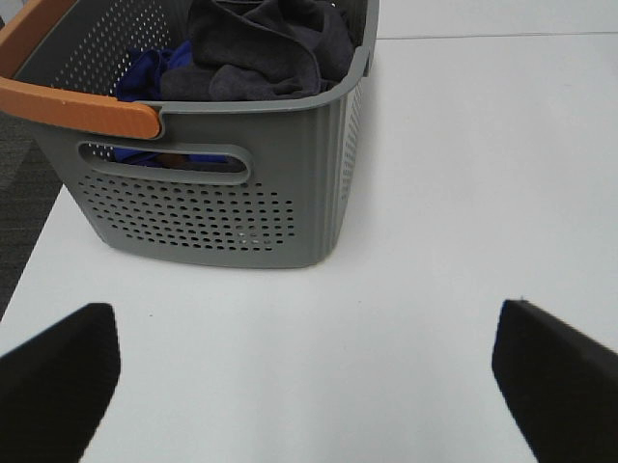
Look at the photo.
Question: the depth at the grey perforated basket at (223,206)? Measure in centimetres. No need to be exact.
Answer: Approximately 36 centimetres.

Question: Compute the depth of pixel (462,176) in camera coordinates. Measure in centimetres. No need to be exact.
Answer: 51 centimetres or so.

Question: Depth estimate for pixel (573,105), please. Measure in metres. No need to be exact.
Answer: Close to 0.58 metres.

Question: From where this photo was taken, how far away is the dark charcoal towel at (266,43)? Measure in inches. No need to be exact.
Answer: Looks like 18 inches.

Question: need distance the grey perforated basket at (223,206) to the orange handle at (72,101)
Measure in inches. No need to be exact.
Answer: Roughly 5 inches.

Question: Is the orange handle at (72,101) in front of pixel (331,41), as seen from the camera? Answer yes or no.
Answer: yes

